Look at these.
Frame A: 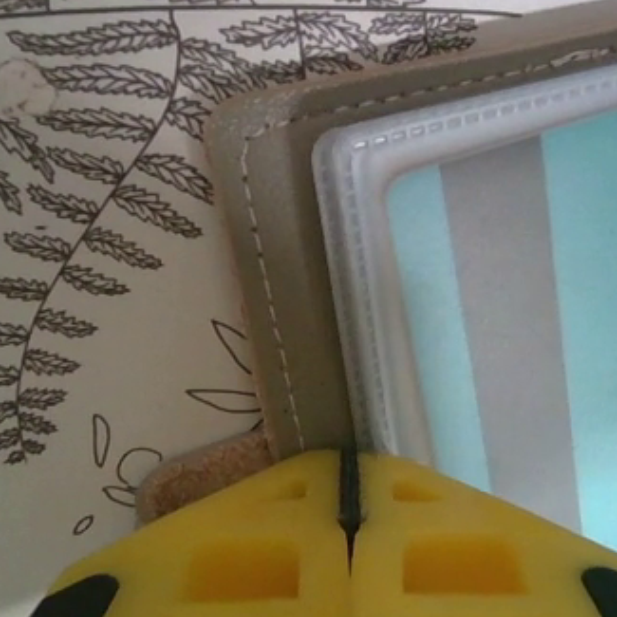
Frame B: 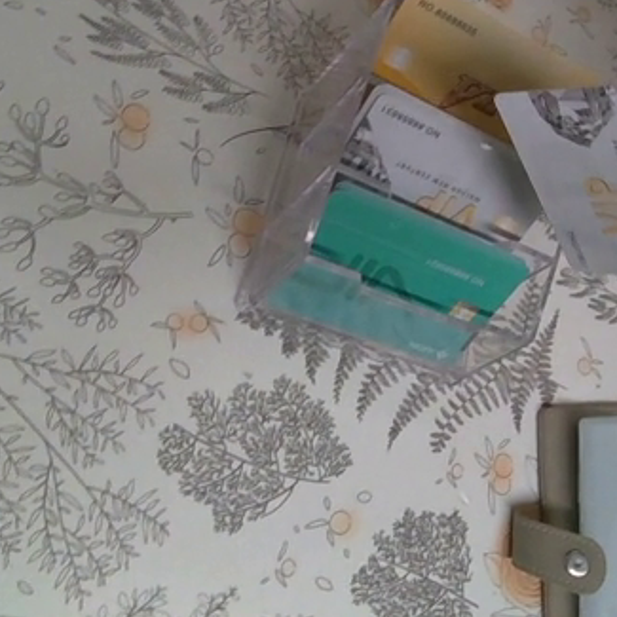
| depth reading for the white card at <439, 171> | 10.9 in |
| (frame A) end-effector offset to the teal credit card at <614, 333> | right by 1.3 in, up by 0.7 in and forward by 0.4 in |
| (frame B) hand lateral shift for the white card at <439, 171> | right by 1.4 in |
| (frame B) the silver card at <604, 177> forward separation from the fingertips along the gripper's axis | 5.5 in |
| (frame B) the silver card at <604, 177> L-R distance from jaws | right by 3.1 in |
